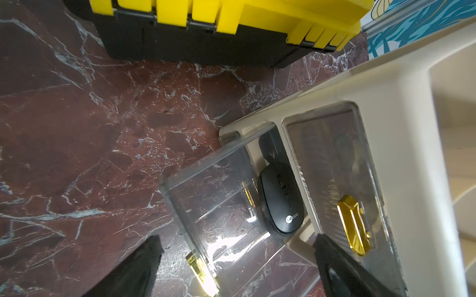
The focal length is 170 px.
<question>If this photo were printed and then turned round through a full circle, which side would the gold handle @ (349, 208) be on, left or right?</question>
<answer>right</answer>
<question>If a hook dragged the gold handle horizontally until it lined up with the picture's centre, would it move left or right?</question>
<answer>left</answer>
